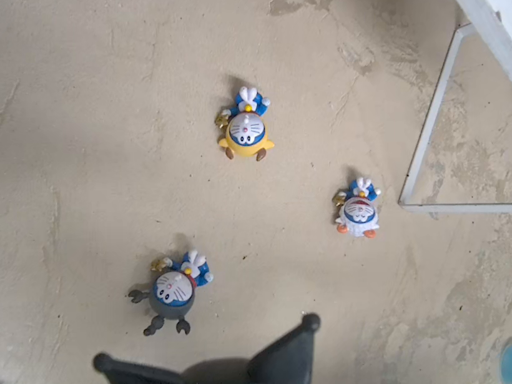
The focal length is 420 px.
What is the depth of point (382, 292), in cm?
40.2
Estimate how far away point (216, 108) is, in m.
0.30
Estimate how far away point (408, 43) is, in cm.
41.3
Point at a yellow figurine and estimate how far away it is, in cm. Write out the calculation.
Pixel: (239, 120)
Endpoints: (240, 89), (246, 156)
Apparent size = sqrt((246 - 240)^2 + (156 - 89)^2) = 67 px
Actual size: about 4.5 cm
Distance from the camera = focal length * actual size / apparent size = 420 * 4.5 / 67 = 28.2 cm
